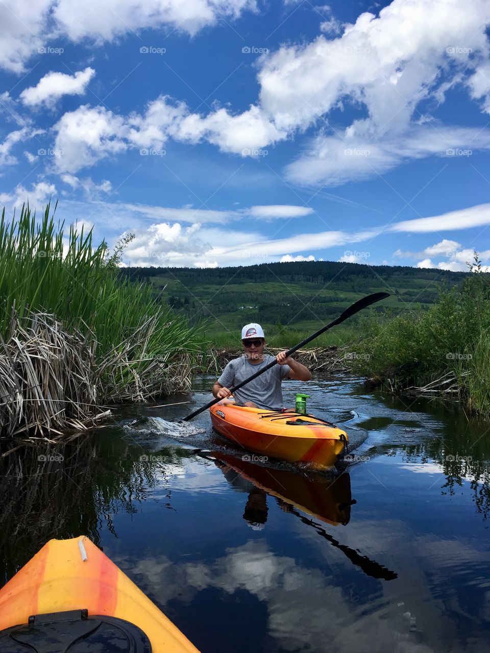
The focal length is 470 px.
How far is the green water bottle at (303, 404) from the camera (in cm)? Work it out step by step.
Edges: (302, 393), (302, 414)
Actual span: about 26.0 cm
Span in pixels = 414 - 393 = 21 px
Depth = focal length * actual span / span in pixels = 470 * 26.0 / 21 = 581.9 cm
